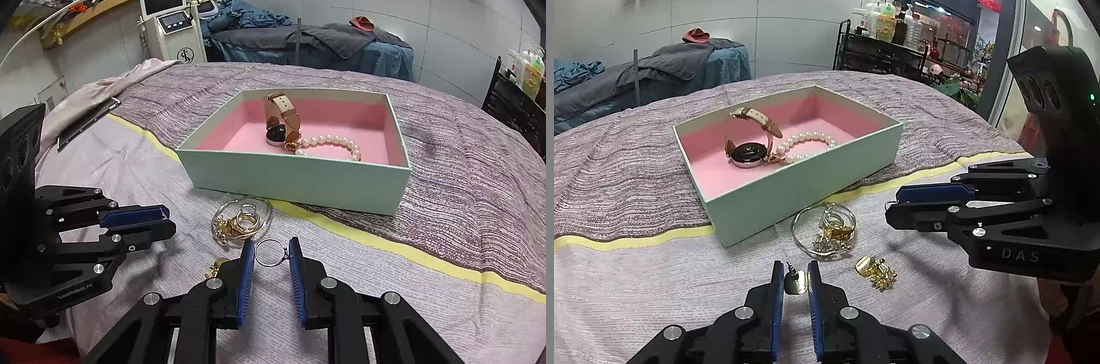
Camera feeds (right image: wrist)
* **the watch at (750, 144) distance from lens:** 25.6 centimetres
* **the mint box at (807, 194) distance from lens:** 18.5 centimetres
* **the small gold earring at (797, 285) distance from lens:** 11.8 centimetres
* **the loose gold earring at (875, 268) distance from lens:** 15.1 centimetres
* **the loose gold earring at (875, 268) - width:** 1.7 centimetres
